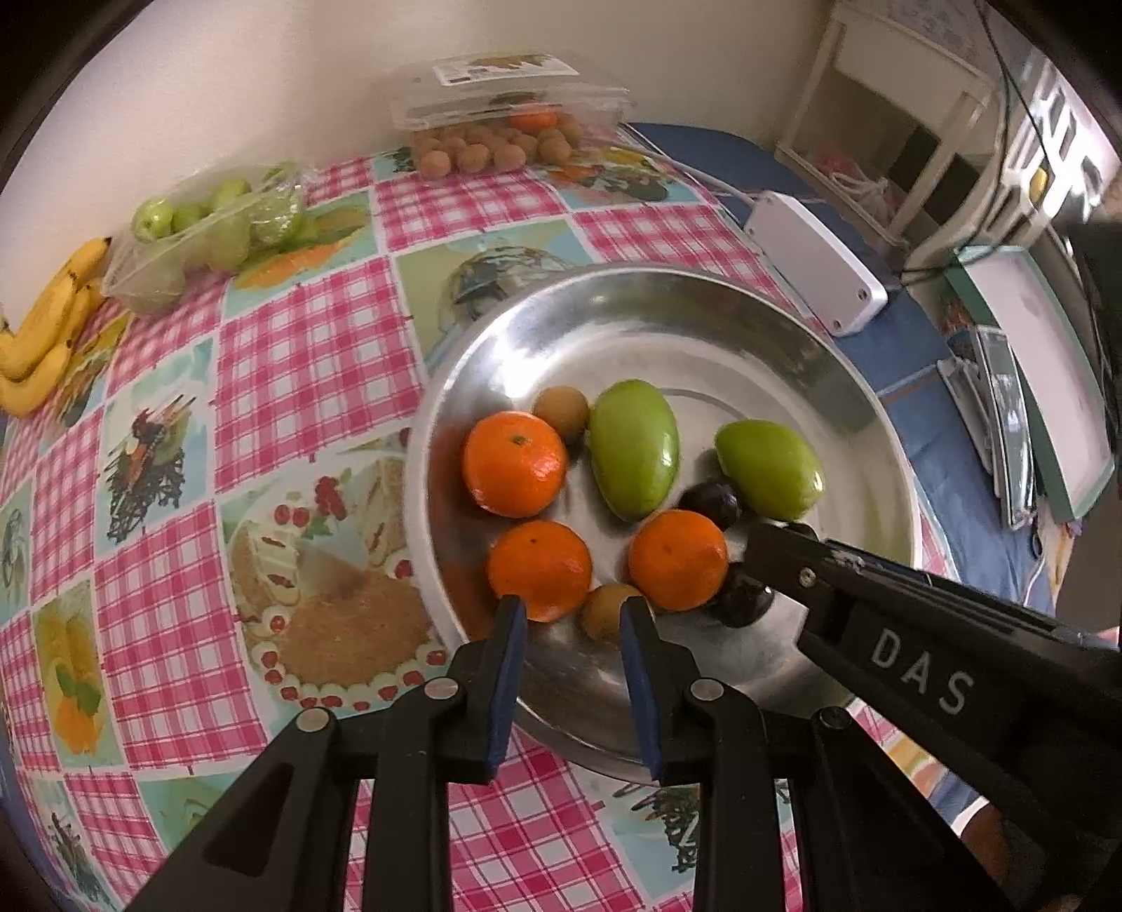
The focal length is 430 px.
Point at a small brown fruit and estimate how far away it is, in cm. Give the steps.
Pixel: (607, 611)
Opposite edges: (592, 640), (617, 583)
Size in pixels = sqrt((617 - 592)^2 + (640 - 583)^2) = 62 px
Actual size: about 2.2 cm
Depth = focal length * actual size / size in pixels = 430 * 2.2 / 62 = 15.3 cm
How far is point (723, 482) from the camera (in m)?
0.165
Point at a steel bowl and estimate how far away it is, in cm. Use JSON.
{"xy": [632, 281], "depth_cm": 19.5}
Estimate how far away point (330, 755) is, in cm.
5.4
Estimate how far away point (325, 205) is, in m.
0.248
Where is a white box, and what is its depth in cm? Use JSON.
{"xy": [814, 260], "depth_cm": 22.8}
